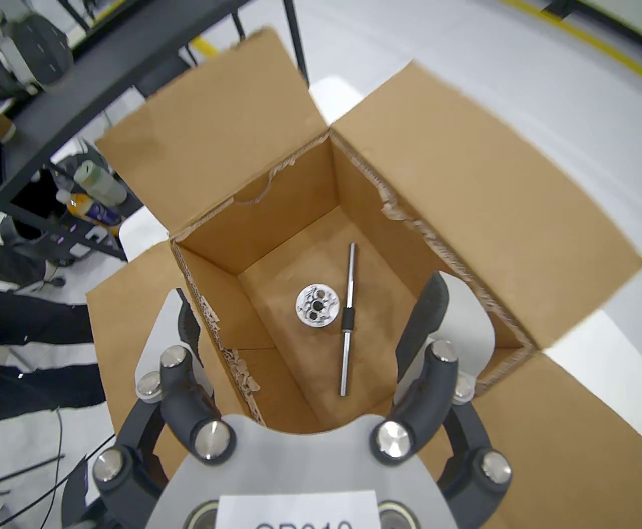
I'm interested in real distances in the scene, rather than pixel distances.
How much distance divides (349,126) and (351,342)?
289 millimetres

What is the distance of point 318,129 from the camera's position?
29.2 cm

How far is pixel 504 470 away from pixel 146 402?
11.0 centimetres

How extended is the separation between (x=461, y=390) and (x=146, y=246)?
0.559m

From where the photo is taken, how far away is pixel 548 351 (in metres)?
0.307

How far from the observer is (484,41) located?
1.265 metres

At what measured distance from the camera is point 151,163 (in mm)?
265

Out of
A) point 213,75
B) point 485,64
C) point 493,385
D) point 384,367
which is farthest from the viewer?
point 485,64

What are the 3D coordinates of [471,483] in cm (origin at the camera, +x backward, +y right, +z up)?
(-6.1, 4.2, -5.8)

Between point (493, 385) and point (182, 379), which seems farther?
point (493, 385)

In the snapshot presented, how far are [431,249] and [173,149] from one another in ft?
0.970

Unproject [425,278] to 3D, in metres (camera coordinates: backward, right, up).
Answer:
(-0.278, 0.128, -0.016)

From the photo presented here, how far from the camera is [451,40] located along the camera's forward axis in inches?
51.40

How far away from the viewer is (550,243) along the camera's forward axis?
195 millimetres

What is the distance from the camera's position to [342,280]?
1.274ft

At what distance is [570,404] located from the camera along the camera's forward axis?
6.03 inches

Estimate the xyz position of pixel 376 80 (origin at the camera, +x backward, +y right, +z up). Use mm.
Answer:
(-1301, 352, 1035)

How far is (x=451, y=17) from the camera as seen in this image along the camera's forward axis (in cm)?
136.2

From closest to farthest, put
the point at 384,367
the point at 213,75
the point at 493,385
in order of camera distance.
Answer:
the point at 493,385 → the point at 213,75 → the point at 384,367

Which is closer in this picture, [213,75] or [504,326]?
[504,326]

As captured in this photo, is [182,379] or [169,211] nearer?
[182,379]

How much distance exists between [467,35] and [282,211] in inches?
73.84
